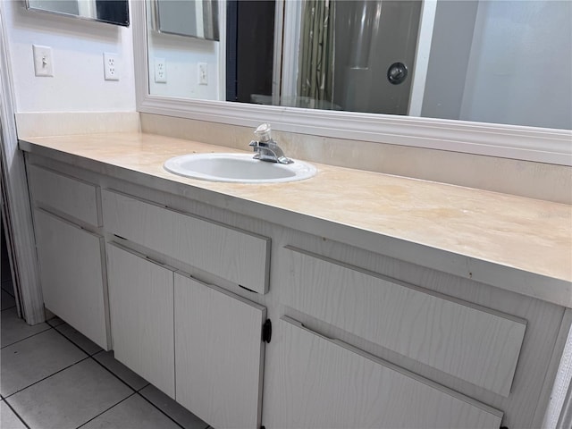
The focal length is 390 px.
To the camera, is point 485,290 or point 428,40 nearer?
point 485,290

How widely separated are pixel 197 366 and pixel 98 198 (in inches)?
23.5

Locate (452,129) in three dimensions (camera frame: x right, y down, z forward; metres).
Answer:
(0.46, -0.23, 1.07)

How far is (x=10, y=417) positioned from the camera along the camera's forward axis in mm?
1203

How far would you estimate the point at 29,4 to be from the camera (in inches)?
54.4

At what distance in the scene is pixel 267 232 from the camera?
0.82 metres

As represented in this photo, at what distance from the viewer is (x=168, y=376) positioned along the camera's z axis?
1149mm

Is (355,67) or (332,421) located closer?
(332,421)

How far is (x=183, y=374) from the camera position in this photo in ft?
3.60

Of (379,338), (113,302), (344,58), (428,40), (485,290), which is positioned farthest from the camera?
(344,58)

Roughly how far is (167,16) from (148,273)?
126cm

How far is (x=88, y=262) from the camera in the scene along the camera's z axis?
1.31m

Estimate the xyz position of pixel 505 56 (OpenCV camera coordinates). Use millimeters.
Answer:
(1135, -816, 2018)

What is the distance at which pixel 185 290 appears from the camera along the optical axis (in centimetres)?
101

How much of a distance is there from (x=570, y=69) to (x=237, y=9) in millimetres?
1610

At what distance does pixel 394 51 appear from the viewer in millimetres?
2244

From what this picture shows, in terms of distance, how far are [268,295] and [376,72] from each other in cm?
183

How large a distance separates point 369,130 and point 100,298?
104 centimetres

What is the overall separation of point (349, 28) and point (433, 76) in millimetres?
576

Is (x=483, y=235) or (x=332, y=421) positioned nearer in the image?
(x=483, y=235)

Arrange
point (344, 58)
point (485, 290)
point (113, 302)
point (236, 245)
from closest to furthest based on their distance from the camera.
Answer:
point (485, 290) → point (236, 245) → point (113, 302) → point (344, 58)

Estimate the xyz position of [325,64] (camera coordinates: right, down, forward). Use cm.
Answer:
(22, -82, 213)

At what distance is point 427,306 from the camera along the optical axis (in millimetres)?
637
